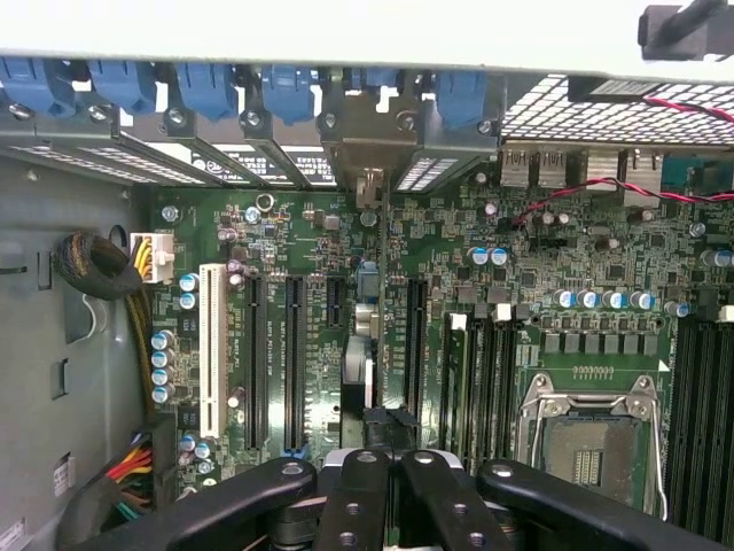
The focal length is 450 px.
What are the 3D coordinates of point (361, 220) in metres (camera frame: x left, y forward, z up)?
(0.002, 0.228, 0.030)

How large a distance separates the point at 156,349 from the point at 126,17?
0.18m

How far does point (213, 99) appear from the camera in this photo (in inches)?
4.22

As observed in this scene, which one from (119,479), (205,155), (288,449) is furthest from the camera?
(288,449)

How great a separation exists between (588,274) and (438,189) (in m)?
0.09

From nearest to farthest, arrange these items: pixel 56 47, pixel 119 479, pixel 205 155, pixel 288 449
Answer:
1. pixel 56 47
2. pixel 205 155
3. pixel 119 479
4. pixel 288 449

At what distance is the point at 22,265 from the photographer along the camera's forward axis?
0.499 feet

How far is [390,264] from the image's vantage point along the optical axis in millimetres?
232

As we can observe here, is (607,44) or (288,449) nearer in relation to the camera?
(607,44)

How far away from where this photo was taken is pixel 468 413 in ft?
0.78

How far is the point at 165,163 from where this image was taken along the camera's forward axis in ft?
0.54

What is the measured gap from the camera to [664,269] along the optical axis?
23.3cm

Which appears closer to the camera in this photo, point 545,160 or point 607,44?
point 607,44

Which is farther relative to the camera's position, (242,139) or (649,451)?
(649,451)

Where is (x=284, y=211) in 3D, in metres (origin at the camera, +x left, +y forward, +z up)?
(0.041, 0.229, 0.035)

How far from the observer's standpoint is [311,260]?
0.23 metres

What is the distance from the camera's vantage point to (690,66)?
8.0 centimetres

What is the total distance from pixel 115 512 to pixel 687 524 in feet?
0.95

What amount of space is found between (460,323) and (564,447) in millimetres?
94

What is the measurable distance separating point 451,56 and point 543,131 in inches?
4.68

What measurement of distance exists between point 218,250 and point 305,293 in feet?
0.16

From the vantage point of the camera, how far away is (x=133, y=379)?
226 mm

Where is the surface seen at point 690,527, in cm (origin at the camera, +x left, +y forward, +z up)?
(-17.6, 24.2, -13.4)
